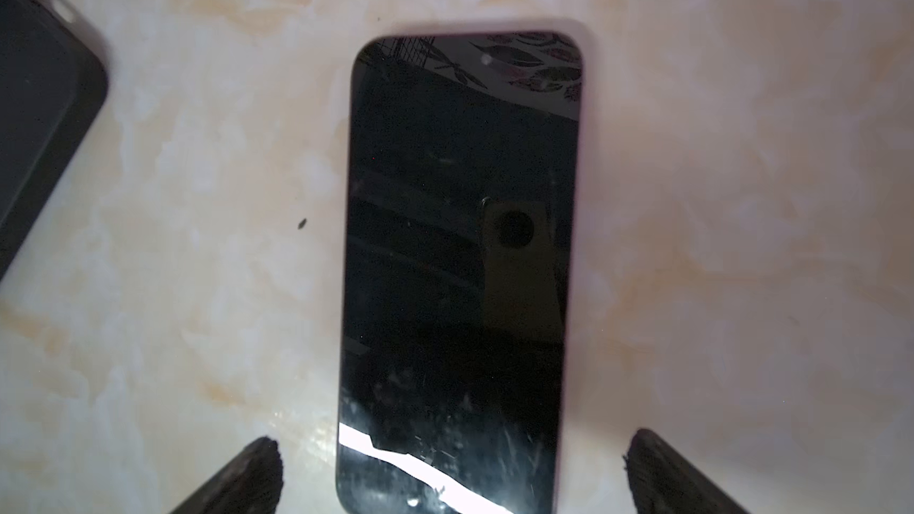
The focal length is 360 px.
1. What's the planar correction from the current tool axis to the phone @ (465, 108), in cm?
It's 1 cm right and 7 cm up.
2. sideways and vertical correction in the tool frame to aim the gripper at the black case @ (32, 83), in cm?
You'd move 16 cm left and 8 cm up.
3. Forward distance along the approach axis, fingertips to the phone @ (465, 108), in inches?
Estimated 2 in.
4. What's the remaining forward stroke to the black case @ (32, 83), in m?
I'd say 0.09 m.
